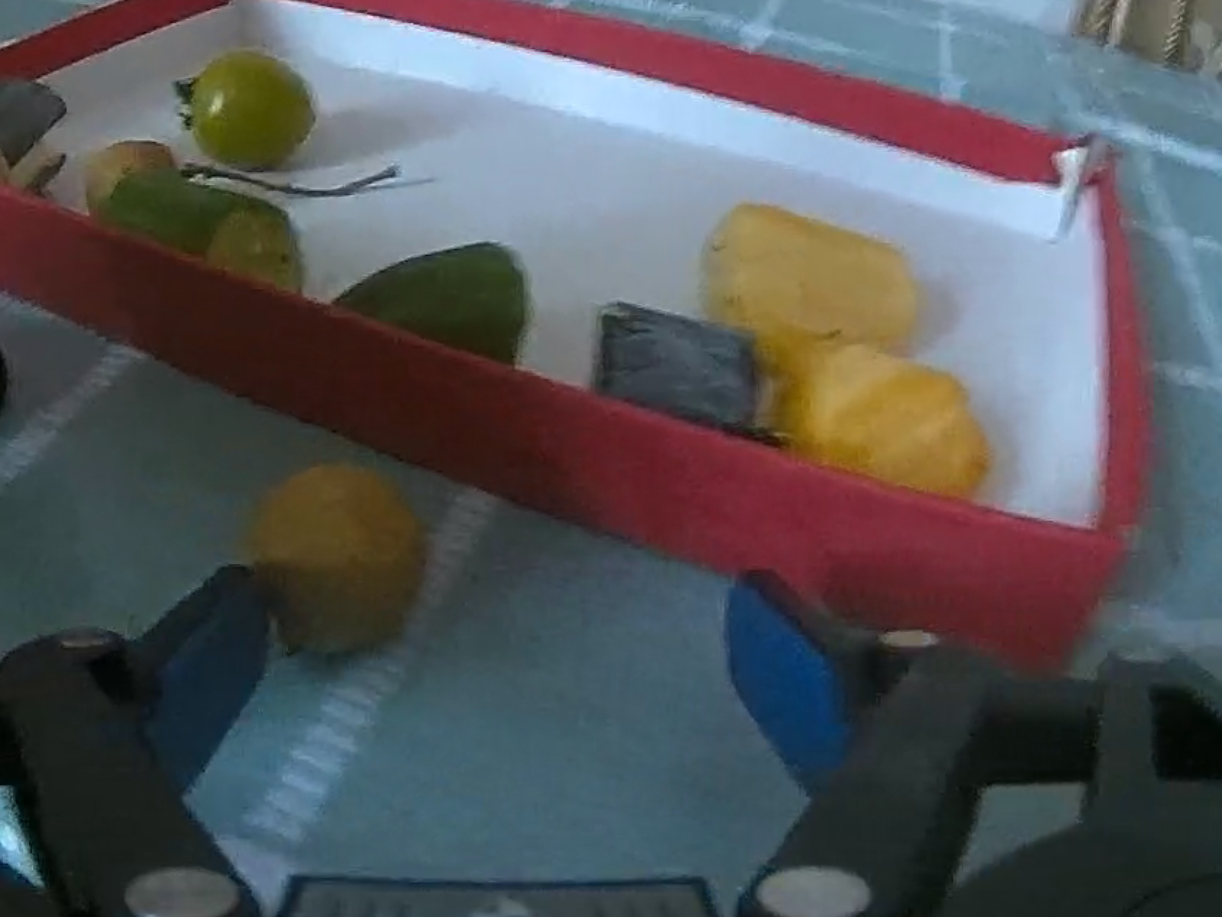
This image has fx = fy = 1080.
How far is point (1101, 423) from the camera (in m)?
0.20
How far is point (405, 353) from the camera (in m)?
0.20
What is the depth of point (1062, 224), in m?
0.31
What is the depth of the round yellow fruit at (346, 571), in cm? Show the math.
True size ≈ 3.0 cm
Endpoints: (302, 472), (379, 643)
Size in pixels = √((379 - 302)² + (643 - 472)²) = 188 px
Depth = focal length · true size / size in pixels = 1080 · 3.0 / 188 = 17.2 cm
